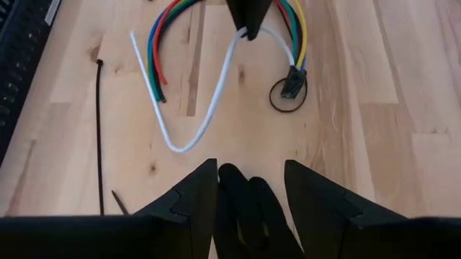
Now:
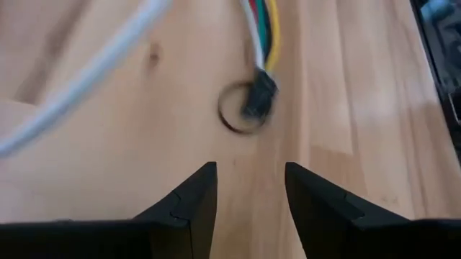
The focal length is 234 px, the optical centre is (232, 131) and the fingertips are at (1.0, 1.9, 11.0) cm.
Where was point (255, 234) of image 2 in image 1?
[327, 166]
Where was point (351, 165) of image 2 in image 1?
[398, 112]
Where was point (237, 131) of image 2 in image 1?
[286, 112]
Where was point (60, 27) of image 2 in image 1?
[192, 73]
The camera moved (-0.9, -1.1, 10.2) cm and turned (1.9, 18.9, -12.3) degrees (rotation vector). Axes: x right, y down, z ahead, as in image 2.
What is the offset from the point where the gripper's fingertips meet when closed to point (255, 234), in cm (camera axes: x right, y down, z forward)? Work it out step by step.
In image 1: (327, 166)
Lens distortion: small
Corrected for the turn = (327, 166) rotated by (-1.9, -18.9, 12.3) degrees = (236, 182)
Disparity in y = 182 − 234 = -52 px
Pixels from centre = 182 − 131 = 51 px
Depth = (focal length × move down − pixels from centre × move ahead) ÷ disparity = (234 × (-1.1) − 51 × 10.2) ÷ (-52) = (-257.4 − 520.2) ÷ (-52) = -777.6 ÷ (-52) = 15.0 cm
Right of the camera = (x − centre x) × depth ÷ focal length = (255 − 232) × 15.0 ÷ 234 = 1.5 cm
Down from the camera = (y − centre y) × depth ÷ focal length = (234 − 131) × 15.0 ÷ 234 = 6.6 cm
From the fingertips = (right, down, depth) − fingertips = (1.5, 6.6, 15.0) − (1.0, 1.9, 11.0) = (0.5, 4.7, 4.0) cm
Would the fingertips close on that exact spot? no
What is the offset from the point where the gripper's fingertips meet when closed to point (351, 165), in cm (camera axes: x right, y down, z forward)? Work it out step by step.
In image 1: (398, 112)
Lens distortion: small
Corrected for the turn = (398, 112) rotated by (-1.9, -18.9, 12.3) degrees = (301, 145)
Disparity in x = 301 − 351 = -50 px
Pixels from centre = 301 − 232 = 69 px
Depth = (focal length × move right − pixels from centre × move ahead) ÷ disparity = (234 × (-0.9) − 69 × 10.2) ÷ (-50) = (-210.6 − 703.8) ÷ (-50) = -914.4 ÷ (-50) = 18.3 cm
Right of the camera = (x − centre x) × depth ÷ focal length = (351 − 232) × 18.3 ÷ 234 = 9.3 cm
Down from the camera = (y − centre y) × depth ÷ focal length = (165 − 131) × 18.3 ÷ 234 = 2.7 cm
From the fingertips = (right, down, depth) − fingertips = (9.3, 2.7, 18.3) − (1.0, 1.9, 11.0) = (8.3, 0.8, 7.3) cm
Would the fingertips close on that exact spot? no
